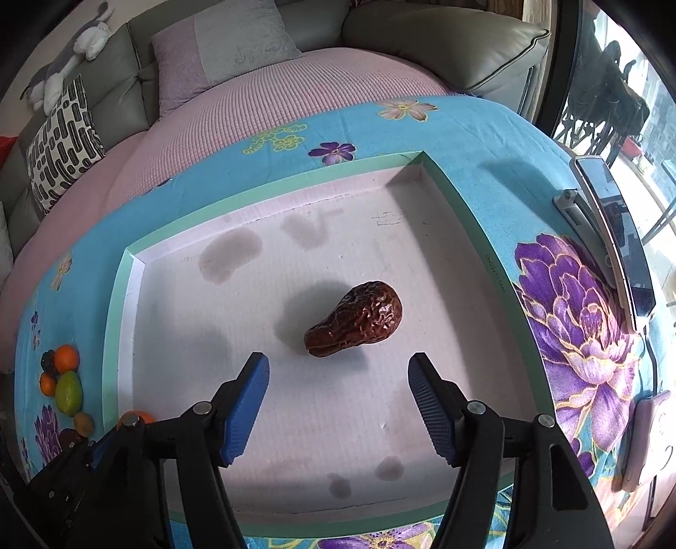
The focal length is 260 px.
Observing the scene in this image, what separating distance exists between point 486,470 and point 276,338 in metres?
0.141

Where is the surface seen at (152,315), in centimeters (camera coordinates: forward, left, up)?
(18.7, 16.4, -2.2)

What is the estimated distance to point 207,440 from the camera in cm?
6.1

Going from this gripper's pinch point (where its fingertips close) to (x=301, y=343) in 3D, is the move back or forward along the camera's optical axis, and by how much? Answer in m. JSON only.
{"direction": "forward", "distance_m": 0.030}

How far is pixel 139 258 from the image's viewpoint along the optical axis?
0.674 ft

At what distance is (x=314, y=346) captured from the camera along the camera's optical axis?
0.463 ft

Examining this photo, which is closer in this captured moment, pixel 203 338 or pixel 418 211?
pixel 203 338

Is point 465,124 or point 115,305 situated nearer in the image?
point 115,305

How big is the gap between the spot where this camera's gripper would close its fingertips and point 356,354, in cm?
2.5

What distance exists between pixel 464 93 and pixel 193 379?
558 millimetres

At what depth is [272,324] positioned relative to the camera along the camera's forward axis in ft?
0.549

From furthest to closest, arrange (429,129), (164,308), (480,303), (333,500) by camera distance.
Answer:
(429,129) > (164,308) > (480,303) > (333,500)

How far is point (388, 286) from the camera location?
5.47 inches

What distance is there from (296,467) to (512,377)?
0.466 feet

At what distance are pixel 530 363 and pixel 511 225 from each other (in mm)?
116

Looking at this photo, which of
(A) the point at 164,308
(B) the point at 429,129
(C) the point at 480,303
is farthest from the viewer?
(B) the point at 429,129

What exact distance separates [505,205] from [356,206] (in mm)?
131

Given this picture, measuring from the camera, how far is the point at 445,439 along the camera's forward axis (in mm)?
69

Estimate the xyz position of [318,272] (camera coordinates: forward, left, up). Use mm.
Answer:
(179, 13, 12)

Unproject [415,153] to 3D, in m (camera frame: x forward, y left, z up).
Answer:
(0.181, -0.063, 0.110)

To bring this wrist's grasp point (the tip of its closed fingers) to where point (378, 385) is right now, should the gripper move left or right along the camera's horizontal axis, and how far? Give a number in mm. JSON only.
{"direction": "right", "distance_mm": 23}

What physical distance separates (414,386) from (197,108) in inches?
24.43

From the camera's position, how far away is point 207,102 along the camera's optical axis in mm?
396

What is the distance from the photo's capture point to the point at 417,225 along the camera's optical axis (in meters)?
0.185

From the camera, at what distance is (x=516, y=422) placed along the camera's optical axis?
0.213 feet

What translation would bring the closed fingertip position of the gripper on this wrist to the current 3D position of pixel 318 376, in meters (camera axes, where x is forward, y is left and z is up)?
(0.019, 0.012, -0.015)

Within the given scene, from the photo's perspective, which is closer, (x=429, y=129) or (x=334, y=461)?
(x=334, y=461)
